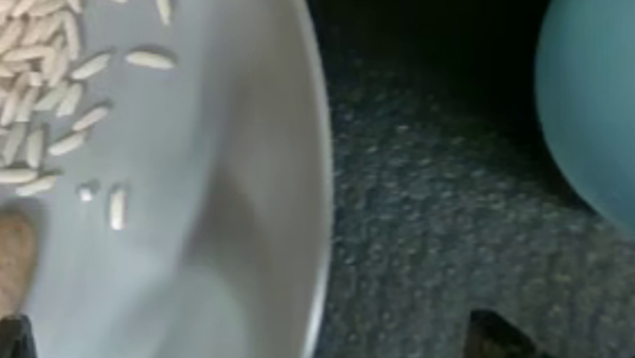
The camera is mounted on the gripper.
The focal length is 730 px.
the point at (386, 287) z distance from camera	0.128 m
straight-line distance the point at (183, 275) to the point at (298, 230)	0.023 m
the point at (532, 167) depth	0.129 m
camera-to-point at (237, 165) distance	0.115 m
